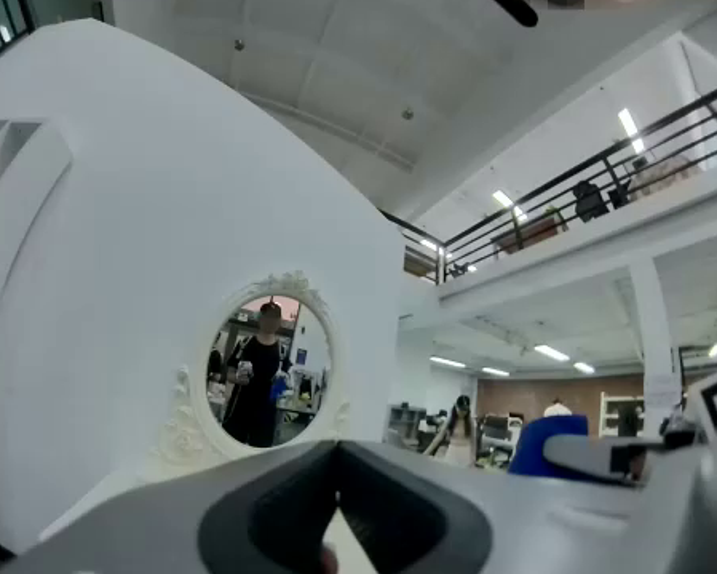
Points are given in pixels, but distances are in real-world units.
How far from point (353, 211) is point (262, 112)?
76.4 cm

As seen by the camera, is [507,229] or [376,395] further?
[507,229]

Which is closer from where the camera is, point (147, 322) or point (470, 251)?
point (147, 322)

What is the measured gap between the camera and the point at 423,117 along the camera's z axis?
4004 millimetres

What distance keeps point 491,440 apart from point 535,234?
4205mm

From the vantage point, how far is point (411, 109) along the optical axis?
3.897 m

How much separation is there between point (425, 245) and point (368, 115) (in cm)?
268.1

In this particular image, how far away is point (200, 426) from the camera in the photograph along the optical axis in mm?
586

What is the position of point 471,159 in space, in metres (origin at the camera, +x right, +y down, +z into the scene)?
(1.894, -2.150, 3.726)

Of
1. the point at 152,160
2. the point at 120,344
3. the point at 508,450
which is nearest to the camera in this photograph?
the point at 120,344

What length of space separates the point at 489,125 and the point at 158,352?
477.4cm

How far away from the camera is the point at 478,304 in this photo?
2899 mm

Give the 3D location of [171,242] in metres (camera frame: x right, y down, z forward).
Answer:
(-0.675, -0.185, 0.736)

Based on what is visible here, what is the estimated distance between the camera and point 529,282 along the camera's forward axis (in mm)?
2331

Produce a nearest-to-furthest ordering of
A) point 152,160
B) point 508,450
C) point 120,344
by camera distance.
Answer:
point 120,344, point 152,160, point 508,450

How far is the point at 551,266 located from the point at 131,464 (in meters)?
3.236

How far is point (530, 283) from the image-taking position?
2.309 m

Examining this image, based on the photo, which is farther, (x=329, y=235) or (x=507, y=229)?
(x=507, y=229)

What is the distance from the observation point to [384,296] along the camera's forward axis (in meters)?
1.116

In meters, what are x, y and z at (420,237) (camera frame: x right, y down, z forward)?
(1.018, -0.817, 3.939)

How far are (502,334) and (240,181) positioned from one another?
4.431 m

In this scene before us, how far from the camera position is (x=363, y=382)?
0.923m

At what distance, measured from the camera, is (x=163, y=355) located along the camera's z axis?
613 millimetres
